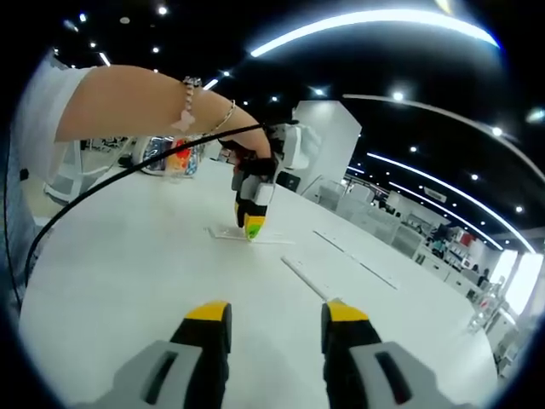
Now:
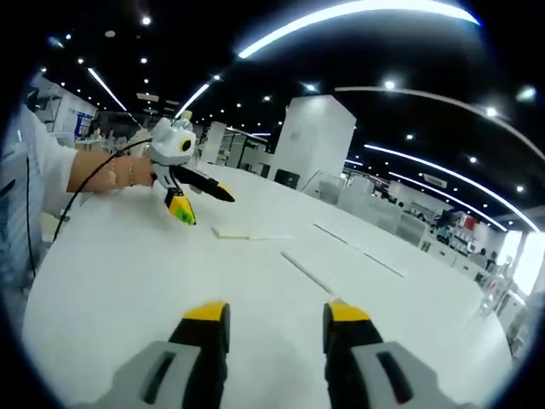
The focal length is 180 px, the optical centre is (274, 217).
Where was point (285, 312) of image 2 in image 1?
[282, 318]
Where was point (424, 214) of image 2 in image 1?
[421, 226]
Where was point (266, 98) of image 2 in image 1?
[274, 98]
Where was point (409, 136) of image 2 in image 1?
[412, 148]
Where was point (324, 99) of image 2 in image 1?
[331, 104]
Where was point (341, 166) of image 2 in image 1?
[342, 172]
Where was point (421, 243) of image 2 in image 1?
[415, 255]
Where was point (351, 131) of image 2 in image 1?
[355, 139]
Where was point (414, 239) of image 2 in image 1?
[409, 251]
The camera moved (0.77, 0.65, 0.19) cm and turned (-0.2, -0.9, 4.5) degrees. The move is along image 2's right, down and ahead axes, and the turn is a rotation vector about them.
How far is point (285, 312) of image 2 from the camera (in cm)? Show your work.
Match in image 1: (282, 318)
Lens distortion: too large to triangulate
Estimated depth ≈ 15.9 cm
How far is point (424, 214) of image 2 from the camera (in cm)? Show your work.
Match in image 1: (421, 226)
Lens distortion: too large to triangulate
Estimated depth ≈ 447.2 cm
